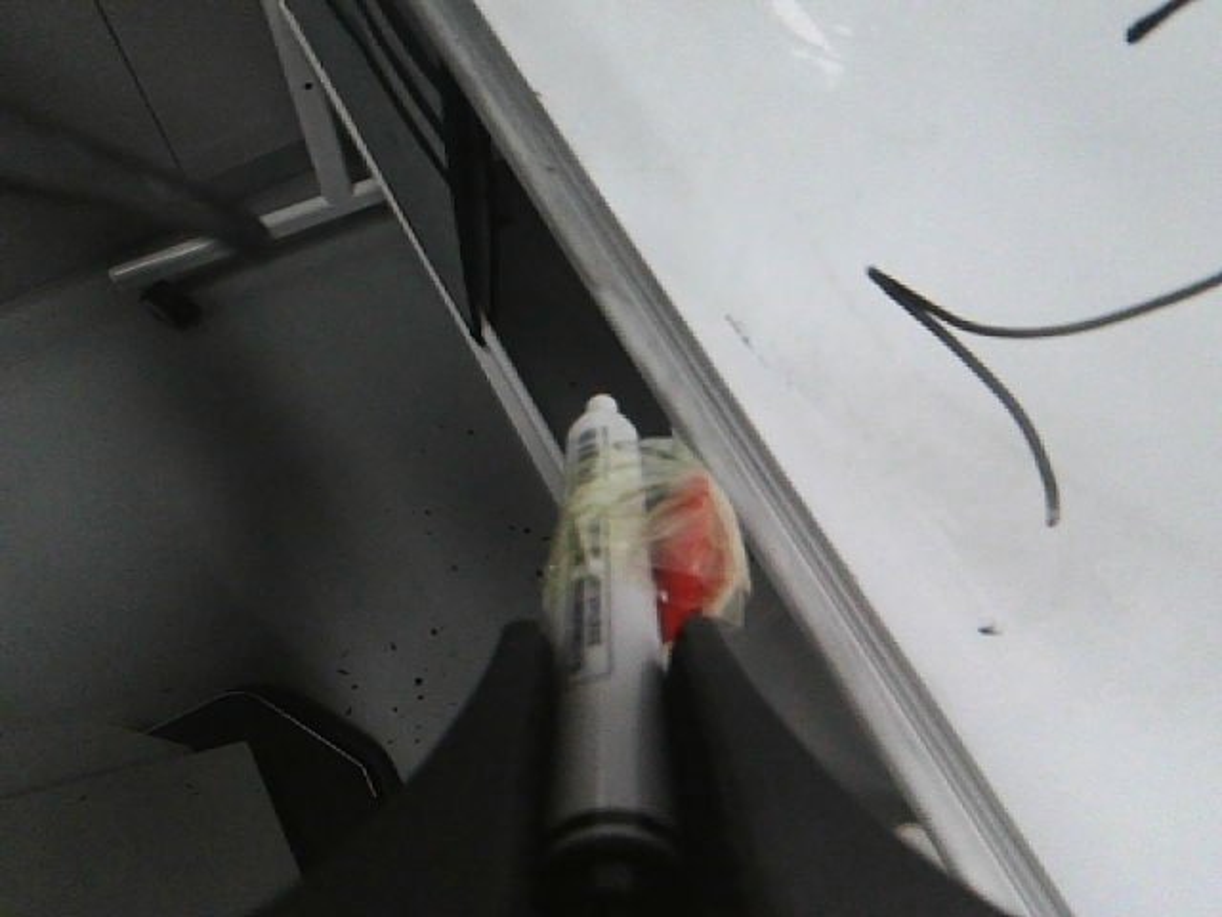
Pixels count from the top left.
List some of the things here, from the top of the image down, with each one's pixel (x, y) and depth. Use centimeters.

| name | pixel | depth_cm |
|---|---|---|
| black cable | [1175, 297] | 19.7 |
| black cable | [913, 302] | 23.1 |
| clear plastic bag | [655, 497] | 13.9 |

